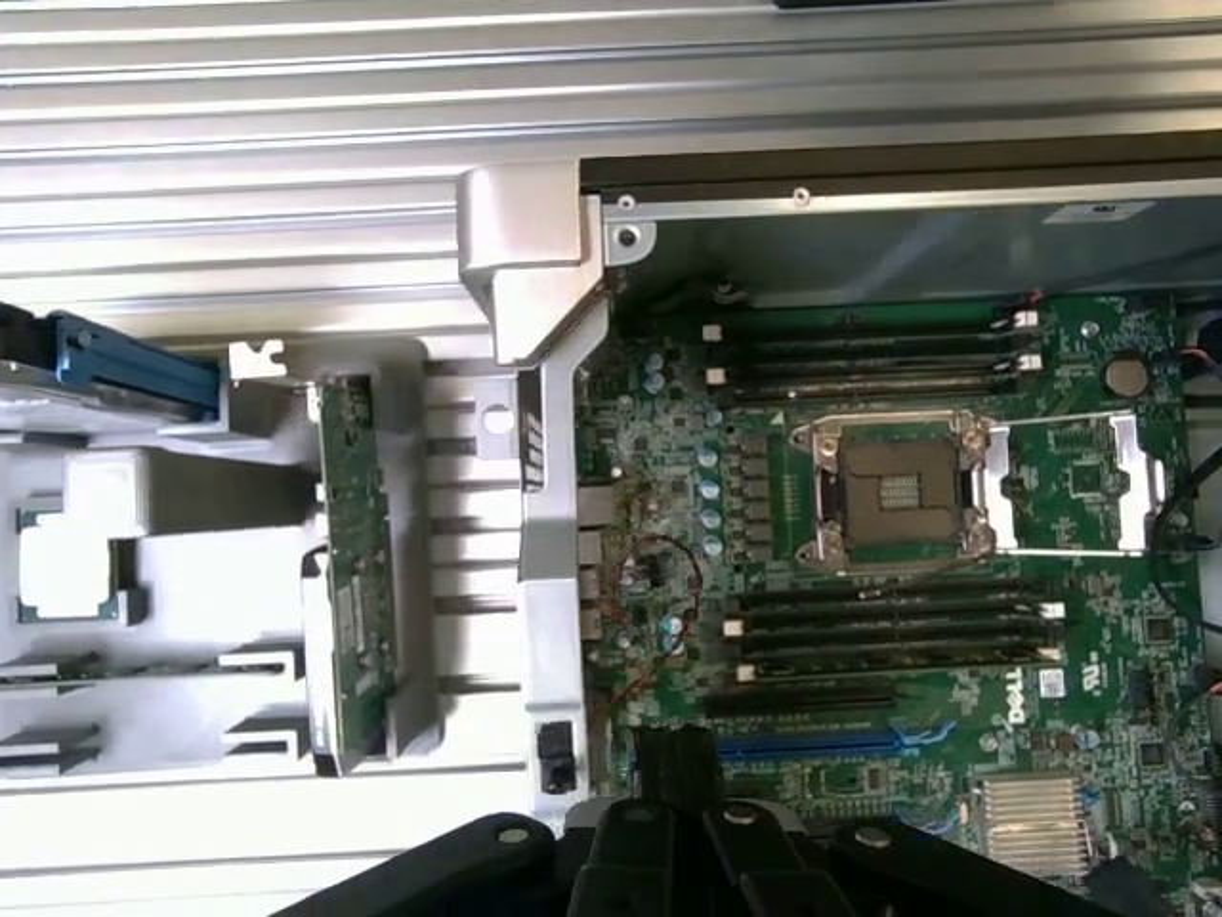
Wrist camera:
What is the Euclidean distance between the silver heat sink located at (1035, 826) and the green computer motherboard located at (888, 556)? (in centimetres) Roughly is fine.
About 14cm
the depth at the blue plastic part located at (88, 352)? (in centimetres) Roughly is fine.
About 26cm
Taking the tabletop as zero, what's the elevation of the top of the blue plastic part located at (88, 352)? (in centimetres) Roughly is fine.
About 14cm
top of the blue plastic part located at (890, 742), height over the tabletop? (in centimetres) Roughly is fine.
About 3cm
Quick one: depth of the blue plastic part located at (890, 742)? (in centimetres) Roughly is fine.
About 35cm
